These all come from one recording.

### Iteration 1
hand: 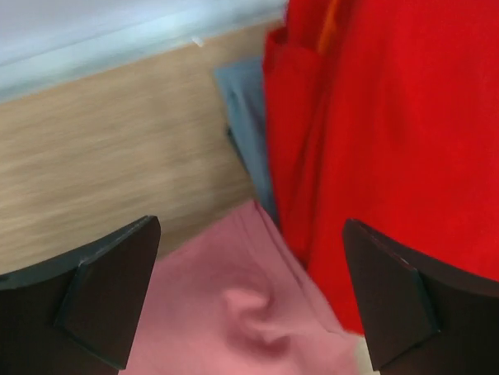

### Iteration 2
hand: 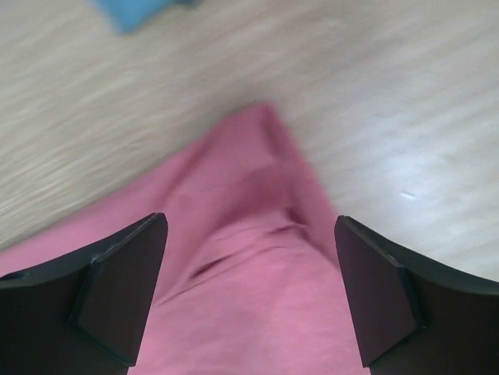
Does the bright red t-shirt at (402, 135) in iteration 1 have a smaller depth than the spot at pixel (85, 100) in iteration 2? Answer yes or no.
Yes.
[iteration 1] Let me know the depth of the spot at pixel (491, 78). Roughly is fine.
17 cm.
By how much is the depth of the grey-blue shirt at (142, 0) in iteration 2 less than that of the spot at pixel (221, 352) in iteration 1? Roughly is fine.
8 cm.
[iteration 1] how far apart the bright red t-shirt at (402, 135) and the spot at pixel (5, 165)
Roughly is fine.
34 cm.
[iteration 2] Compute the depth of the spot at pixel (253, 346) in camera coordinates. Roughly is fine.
28 cm.
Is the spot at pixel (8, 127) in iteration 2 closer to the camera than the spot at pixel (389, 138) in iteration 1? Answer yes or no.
No.
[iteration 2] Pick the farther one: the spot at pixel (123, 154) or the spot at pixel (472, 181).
The spot at pixel (123, 154).
